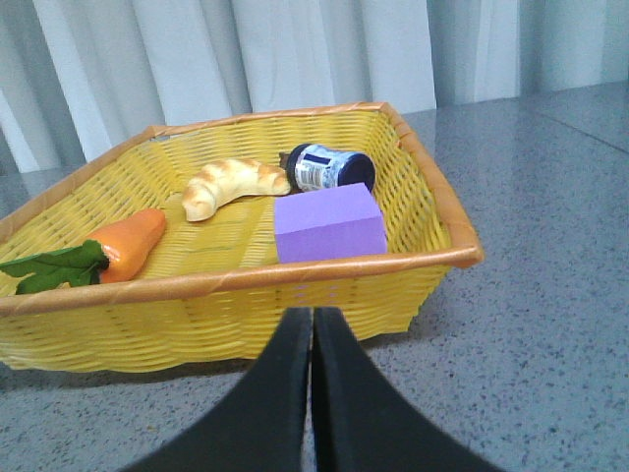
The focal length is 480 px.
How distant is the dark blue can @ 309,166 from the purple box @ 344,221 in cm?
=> approx 19.3 cm
